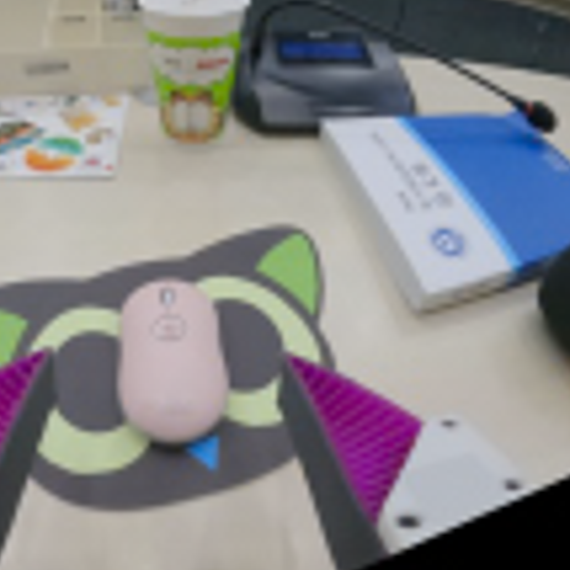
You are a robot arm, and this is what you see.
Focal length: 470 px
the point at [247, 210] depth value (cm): 36.4
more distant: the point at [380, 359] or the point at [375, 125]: point at [375, 125]
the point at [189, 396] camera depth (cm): 22.7
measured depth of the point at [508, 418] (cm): 27.9
